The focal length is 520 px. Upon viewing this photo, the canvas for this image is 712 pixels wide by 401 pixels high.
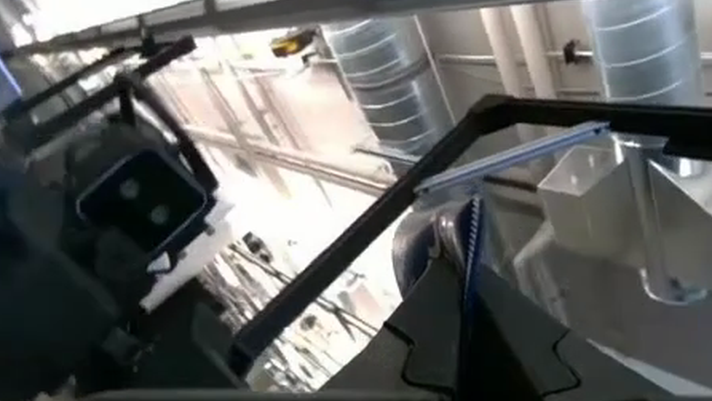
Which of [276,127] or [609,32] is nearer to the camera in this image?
[609,32]

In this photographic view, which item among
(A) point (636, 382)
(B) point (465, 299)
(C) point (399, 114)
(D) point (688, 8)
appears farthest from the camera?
(C) point (399, 114)

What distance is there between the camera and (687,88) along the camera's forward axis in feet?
5.052

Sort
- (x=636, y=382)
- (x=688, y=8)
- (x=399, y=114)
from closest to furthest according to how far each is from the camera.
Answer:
(x=636, y=382) → (x=688, y=8) → (x=399, y=114)

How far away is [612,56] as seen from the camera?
157.2 centimetres

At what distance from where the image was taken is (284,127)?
391.8 centimetres

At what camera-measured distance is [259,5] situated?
7.782 feet

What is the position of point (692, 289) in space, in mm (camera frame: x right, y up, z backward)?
(1241, -332, -1786)

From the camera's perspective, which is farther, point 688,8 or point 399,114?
point 399,114

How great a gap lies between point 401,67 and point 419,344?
8.869ft

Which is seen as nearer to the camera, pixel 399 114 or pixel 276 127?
pixel 399 114

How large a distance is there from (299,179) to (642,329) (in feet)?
8.879

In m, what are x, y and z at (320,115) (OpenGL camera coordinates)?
(-0.235, 0.571, -3.542)

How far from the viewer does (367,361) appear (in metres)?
0.064

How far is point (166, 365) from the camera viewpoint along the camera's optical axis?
0.224m

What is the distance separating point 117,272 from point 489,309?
8.25 inches

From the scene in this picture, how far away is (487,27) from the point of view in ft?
7.884

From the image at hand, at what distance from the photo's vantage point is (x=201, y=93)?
4.341m

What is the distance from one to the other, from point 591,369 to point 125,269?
230 mm

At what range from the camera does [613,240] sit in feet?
6.465

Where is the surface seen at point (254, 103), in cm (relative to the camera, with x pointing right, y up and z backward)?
(-75.3, 73.3, -398.9)

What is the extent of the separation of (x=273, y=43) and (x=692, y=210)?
8.125 feet

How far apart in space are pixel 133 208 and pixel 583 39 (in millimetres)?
2373
